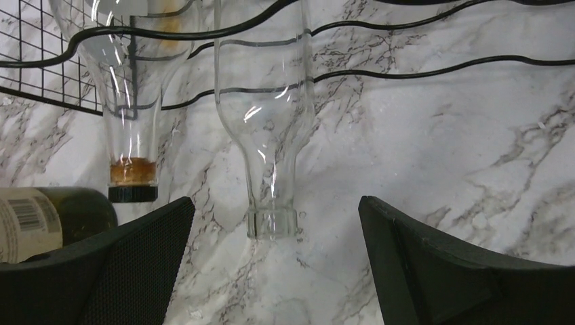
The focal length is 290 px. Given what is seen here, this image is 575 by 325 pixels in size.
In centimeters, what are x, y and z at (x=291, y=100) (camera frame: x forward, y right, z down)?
(22.5, 0.1, -5.0)

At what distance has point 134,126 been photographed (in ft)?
0.614

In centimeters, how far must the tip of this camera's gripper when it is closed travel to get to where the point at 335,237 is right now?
8.5

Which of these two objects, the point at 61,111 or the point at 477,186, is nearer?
the point at 477,186

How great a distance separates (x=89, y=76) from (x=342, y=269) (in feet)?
0.918

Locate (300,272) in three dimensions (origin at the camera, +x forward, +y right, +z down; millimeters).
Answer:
(220, 8, 80)

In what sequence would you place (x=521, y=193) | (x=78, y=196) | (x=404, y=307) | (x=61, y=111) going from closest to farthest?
(x=404, y=307)
(x=521, y=193)
(x=78, y=196)
(x=61, y=111)

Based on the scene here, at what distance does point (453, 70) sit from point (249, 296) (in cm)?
22.3

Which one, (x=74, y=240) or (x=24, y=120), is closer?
(x=74, y=240)

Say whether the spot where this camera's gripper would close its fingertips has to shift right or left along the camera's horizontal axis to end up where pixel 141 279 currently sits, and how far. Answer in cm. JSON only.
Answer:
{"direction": "left", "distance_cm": 4.2}

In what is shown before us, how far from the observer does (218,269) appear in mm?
234

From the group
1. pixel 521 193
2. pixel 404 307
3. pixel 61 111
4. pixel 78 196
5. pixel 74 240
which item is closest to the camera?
pixel 404 307

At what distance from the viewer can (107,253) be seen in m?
0.079

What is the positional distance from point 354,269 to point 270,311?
2.87 inches

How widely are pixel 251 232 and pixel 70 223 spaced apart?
0.132 meters

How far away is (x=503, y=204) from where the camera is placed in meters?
0.192

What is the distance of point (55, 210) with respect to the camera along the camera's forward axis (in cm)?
20.8

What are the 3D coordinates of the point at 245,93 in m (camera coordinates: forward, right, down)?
(0.233, -0.036, -0.057)

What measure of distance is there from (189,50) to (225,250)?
0.166m

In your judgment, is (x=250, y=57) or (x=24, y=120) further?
(x=24, y=120)

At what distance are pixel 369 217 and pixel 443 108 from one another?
11.6 cm

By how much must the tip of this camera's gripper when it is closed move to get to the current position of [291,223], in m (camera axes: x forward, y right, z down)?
(0.073, 0.008, 0.024)

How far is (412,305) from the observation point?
0.297ft

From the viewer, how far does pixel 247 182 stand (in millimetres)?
229

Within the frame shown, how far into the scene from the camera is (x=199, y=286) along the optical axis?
0.779 ft

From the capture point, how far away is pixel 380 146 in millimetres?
211

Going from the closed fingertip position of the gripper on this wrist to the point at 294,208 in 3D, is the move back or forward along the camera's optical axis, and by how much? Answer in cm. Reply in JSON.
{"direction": "forward", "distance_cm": 7.4}
